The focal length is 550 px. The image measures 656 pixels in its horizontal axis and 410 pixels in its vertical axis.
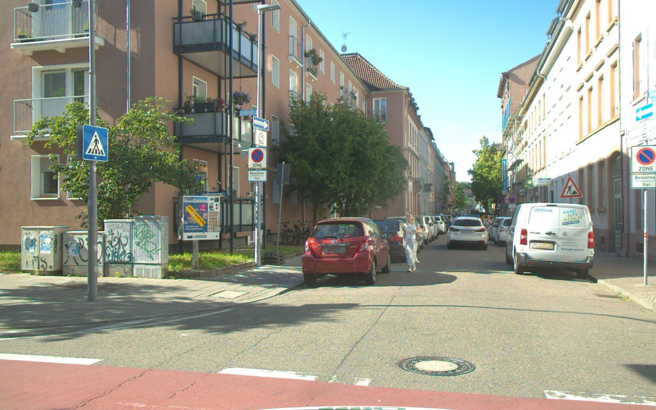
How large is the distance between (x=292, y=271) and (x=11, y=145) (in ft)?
35.2

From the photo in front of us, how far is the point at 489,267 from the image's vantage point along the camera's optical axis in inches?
645

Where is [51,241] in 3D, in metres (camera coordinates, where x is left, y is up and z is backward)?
(6.82, -0.92, -13.37)

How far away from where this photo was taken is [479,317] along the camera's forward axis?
8283 mm

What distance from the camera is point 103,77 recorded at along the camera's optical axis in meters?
17.5

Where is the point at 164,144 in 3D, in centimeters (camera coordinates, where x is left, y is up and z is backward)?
(459, 147, -1495)

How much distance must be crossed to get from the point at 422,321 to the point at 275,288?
492 cm

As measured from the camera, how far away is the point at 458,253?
2192cm

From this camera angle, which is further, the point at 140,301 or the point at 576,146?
the point at 576,146

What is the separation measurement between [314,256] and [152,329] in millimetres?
5309

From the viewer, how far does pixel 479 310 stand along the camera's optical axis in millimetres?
8907

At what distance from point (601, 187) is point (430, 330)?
65.3 feet

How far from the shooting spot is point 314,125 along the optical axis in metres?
25.8

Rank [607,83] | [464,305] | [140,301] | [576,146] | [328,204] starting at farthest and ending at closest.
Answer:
1. [328,204]
2. [576,146]
3. [607,83]
4. [140,301]
5. [464,305]

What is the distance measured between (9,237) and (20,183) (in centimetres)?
173

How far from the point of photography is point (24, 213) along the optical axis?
18.2 meters

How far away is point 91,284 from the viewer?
12221 mm

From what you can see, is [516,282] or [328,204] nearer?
[516,282]

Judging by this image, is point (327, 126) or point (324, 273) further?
point (327, 126)

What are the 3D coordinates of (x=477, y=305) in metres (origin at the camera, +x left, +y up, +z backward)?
(-2.43, -1.68, -9.31)

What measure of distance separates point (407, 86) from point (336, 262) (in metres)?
46.1

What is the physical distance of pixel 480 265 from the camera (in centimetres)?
1669

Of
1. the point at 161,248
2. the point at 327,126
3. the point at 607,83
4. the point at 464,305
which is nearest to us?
the point at 464,305
